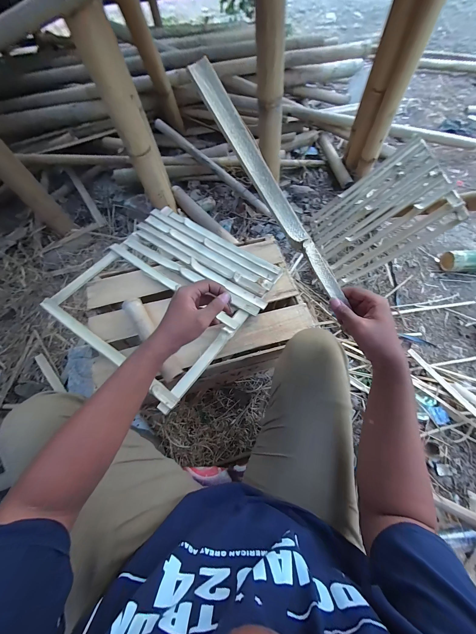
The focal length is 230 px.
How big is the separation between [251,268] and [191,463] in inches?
24.90

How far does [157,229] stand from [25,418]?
0.595 meters

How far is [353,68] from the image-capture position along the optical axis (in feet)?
4.616

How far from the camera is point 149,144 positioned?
0.883 meters

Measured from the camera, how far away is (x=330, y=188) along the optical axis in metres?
1.291

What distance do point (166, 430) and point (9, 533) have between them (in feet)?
1.741

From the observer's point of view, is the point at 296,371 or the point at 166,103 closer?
the point at 296,371

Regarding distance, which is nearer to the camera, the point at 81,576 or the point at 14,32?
the point at 81,576

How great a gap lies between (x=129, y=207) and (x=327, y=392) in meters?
1.256

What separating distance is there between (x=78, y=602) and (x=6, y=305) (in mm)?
1156

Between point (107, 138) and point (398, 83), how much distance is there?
1.426 metres

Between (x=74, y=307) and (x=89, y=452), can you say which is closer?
(x=89, y=452)

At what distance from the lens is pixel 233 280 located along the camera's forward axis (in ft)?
2.185

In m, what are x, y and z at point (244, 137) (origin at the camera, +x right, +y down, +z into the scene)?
(0.009, -0.248, 0.321)

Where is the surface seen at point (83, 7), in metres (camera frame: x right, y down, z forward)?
(-0.383, -0.768, 0.577)

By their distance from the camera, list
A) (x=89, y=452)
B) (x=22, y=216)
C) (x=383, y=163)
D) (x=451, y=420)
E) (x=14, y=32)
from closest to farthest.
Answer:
(x=89, y=452), (x=14, y=32), (x=451, y=420), (x=383, y=163), (x=22, y=216)

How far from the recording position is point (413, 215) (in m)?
0.799

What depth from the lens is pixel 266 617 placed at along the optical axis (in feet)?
0.637

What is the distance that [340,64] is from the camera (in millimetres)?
1375

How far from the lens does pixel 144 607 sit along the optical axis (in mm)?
231

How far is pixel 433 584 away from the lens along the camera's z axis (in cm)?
21.6

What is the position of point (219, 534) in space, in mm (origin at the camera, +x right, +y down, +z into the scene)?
(-26, 307, 330)

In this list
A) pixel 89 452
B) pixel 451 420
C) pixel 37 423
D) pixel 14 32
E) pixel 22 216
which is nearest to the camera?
pixel 89 452
